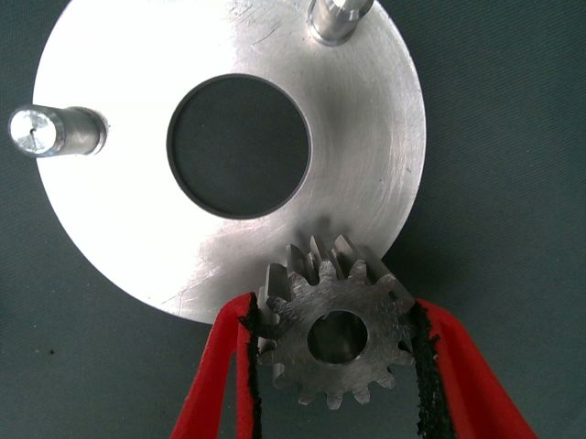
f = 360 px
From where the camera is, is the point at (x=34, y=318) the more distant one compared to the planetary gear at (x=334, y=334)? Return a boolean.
True
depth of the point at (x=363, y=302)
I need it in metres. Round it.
0.09
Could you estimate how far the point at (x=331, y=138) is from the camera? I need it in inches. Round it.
5
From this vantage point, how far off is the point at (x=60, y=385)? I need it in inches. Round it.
6
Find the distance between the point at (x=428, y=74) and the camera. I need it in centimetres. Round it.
13
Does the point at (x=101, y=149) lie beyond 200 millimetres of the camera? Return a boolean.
False
